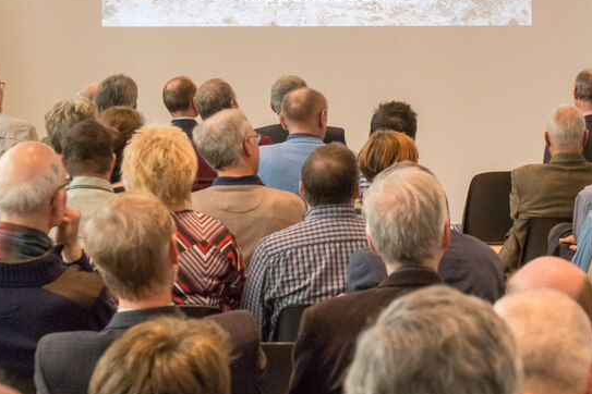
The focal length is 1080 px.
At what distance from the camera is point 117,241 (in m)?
2.40

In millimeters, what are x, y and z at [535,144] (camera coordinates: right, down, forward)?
(1988, -436, 8785)

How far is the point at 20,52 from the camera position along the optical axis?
8618 millimetres

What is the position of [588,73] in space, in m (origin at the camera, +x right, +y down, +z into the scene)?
(1.63, -0.69, 5.88)

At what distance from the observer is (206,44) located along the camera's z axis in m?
8.63

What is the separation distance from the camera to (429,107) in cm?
875

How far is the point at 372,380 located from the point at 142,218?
122cm

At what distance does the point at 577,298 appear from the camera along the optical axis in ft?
7.38

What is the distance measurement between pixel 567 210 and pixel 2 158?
261cm

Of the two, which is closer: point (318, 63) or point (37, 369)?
point (37, 369)

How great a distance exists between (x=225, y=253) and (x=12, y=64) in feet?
18.6

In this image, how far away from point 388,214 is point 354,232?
706mm

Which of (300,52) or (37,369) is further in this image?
(300,52)

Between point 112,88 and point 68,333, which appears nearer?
point 68,333

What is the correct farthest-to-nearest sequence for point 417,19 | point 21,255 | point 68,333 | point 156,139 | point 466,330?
point 417,19 > point 156,139 > point 21,255 > point 68,333 > point 466,330

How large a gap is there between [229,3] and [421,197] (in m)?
6.22

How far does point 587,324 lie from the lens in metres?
1.70

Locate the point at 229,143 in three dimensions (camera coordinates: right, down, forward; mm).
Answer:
(-242, -199, 3992)

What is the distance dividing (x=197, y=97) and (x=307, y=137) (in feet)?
3.37

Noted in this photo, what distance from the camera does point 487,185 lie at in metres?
5.66

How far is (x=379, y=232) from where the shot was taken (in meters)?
2.67

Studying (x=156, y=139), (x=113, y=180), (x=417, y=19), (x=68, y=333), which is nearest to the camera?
(x=68, y=333)

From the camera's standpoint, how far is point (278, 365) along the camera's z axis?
286 cm
